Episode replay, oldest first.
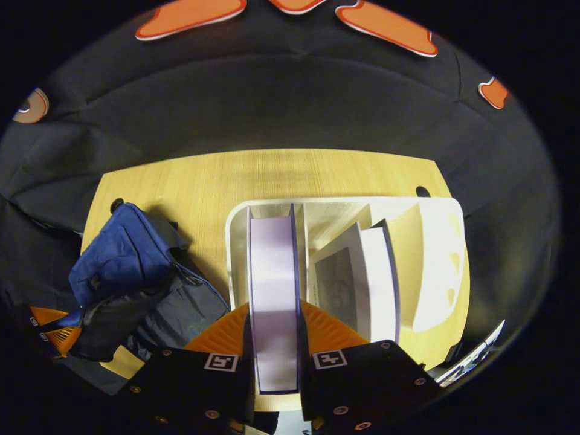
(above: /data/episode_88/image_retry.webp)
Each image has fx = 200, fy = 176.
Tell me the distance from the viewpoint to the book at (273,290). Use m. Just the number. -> 0.125
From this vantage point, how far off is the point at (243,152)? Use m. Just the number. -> 0.436
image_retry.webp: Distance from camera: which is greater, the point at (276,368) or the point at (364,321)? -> point at (364,321)
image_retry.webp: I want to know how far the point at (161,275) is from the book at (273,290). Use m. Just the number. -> 0.245
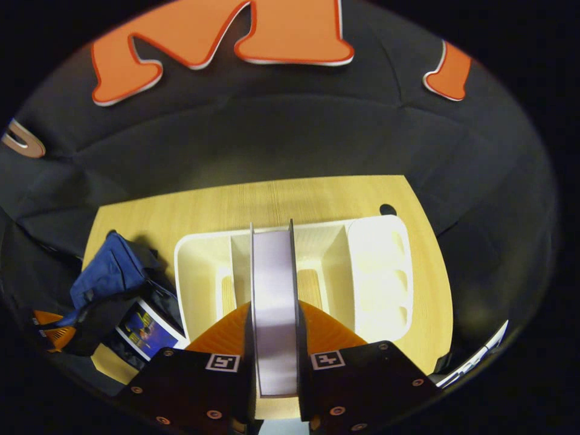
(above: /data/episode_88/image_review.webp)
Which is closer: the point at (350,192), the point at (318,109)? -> point at (318,109)
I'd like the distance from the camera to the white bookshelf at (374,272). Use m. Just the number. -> 0.264
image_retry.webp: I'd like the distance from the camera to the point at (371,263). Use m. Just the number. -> 0.152
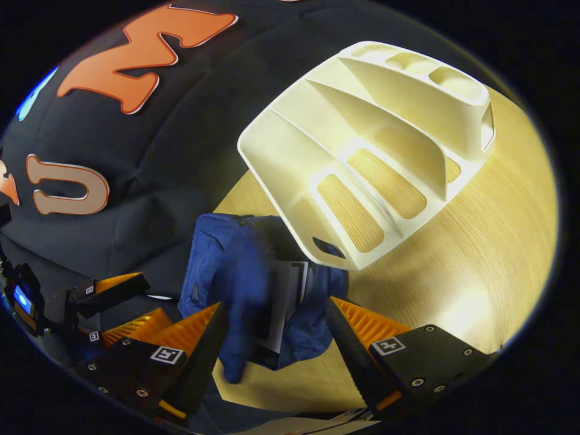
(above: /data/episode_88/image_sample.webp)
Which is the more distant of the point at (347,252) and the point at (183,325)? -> point at (347,252)
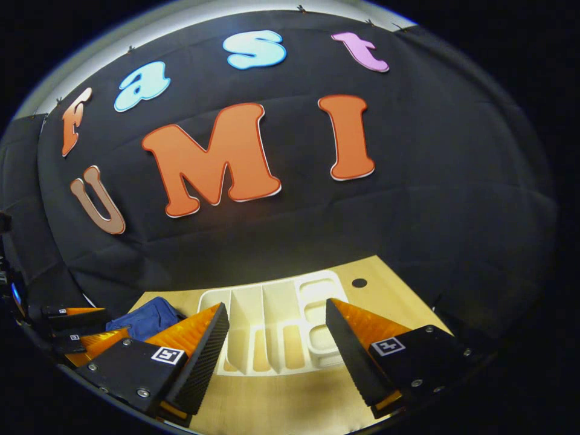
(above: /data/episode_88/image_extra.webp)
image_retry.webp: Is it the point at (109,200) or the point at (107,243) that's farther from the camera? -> point at (109,200)
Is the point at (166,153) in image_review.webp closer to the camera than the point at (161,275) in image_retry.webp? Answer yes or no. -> No.
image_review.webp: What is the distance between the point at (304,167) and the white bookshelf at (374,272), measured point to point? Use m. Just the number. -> 0.318
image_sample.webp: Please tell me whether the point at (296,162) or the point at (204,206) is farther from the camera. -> point at (204,206)
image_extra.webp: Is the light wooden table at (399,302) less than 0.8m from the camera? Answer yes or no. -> Yes.
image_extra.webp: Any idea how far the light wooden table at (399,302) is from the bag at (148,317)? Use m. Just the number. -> 0.777
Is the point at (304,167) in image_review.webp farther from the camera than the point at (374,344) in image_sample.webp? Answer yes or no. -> Yes.
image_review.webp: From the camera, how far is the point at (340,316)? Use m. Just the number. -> 0.291
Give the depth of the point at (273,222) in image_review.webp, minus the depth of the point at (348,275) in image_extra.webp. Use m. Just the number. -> -0.193
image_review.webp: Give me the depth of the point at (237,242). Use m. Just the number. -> 0.259
